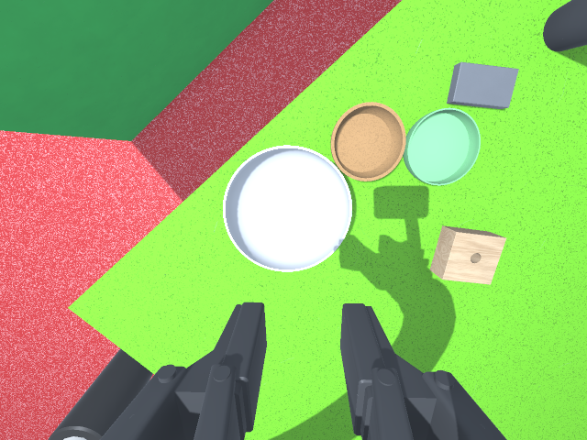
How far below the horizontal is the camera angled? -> 75 deg.
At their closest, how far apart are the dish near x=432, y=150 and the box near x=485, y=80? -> 0.3 inches.
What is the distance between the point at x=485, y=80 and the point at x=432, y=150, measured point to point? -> 3.8 inches.
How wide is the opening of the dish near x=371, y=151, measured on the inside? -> 3.3 inches.
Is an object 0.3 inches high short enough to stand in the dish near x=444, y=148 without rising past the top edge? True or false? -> True.
